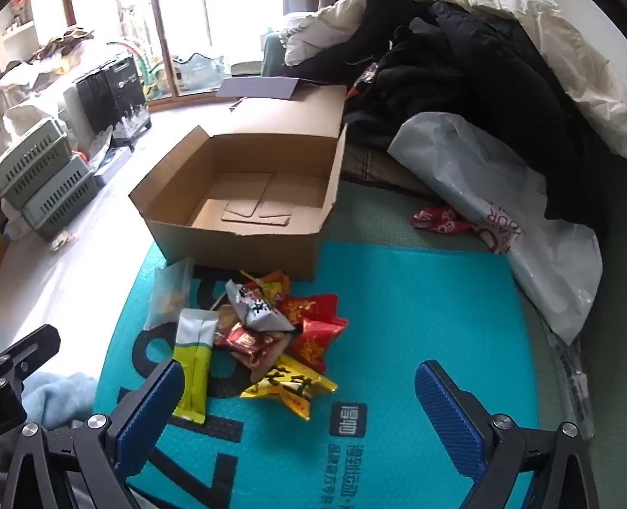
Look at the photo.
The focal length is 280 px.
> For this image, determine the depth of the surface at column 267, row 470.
0.211 m
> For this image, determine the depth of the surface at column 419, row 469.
0.207 m
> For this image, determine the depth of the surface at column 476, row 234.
0.433 m
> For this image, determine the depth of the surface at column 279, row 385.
0.236 m
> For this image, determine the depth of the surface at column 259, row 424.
0.244 m
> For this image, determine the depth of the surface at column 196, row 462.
0.211 m
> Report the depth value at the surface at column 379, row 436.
0.235 m
